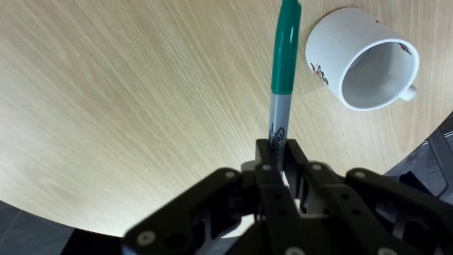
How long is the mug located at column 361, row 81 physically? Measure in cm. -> That's around 15.0 centimetres.
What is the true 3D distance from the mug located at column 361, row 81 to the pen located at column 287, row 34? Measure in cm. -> 26.5 centimetres or so.
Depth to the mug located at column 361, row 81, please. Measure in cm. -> Looks like 36.1 centimetres.
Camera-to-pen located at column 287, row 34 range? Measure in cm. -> Maybe 14.4 centimetres.
